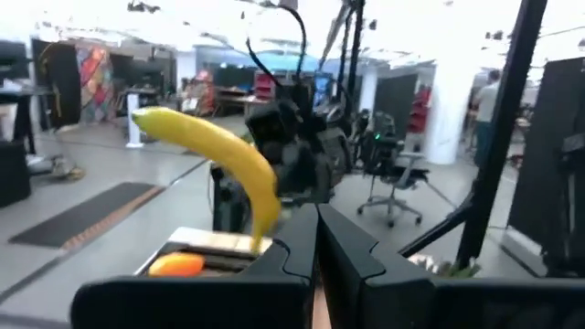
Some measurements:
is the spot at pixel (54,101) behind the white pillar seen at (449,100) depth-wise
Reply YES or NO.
NO
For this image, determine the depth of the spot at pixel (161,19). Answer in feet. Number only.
15.9
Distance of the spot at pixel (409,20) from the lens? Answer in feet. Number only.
15.4
